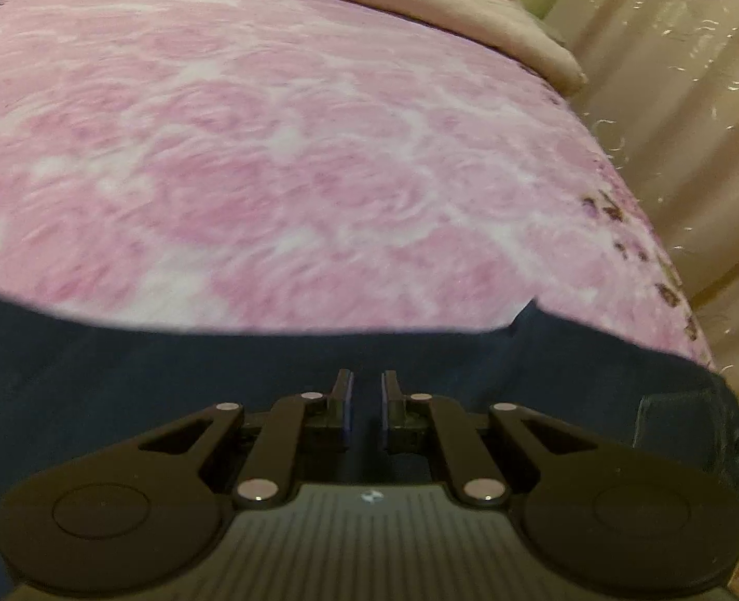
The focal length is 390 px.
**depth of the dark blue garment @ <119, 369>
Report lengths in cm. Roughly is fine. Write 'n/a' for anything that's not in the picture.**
Depth: 18 cm.

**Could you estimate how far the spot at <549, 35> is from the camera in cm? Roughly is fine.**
About 129 cm from the camera.

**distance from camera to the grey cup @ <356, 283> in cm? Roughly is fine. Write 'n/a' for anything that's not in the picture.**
n/a

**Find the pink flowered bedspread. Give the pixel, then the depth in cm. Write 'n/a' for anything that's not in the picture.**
<274, 160>, 32 cm

